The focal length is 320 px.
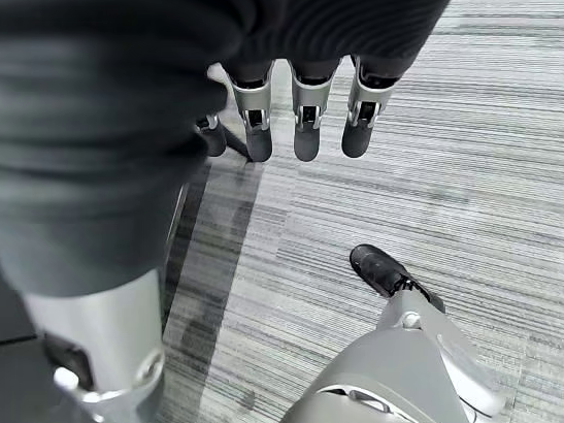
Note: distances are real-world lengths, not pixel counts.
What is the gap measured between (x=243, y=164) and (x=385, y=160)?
30.9 cm

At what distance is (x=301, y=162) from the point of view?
0.702 meters

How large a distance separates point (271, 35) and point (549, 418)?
672 millimetres

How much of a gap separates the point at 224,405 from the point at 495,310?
0.548 meters

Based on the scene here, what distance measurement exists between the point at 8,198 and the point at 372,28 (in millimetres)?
89

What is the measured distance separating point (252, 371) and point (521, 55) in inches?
30.83

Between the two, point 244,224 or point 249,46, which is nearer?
point 249,46

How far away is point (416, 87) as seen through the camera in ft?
2.115

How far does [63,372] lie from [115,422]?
0.023m

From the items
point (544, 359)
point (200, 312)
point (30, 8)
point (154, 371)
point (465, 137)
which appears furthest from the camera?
point (200, 312)

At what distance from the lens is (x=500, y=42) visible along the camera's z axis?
60.7 centimetres

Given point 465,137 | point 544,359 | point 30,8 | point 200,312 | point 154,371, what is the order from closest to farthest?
point 30,8 → point 154,371 → point 544,359 → point 465,137 → point 200,312

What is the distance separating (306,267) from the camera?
65.7 cm

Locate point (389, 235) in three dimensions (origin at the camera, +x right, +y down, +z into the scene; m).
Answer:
(0.203, 0.046, 0.611)

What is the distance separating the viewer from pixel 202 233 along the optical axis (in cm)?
75.3

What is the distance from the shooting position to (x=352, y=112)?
157mm

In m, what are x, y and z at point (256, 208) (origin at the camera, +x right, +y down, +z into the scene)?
(-0.057, -0.005, 0.720)

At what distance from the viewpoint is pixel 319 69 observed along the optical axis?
112 mm

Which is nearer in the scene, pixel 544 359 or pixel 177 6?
pixel 177 6

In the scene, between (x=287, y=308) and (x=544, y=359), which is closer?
(x=544, y=359)

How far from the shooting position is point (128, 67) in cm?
4.8

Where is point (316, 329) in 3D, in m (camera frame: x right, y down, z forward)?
(0.067, 0.233, 0.628)

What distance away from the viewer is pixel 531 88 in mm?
575
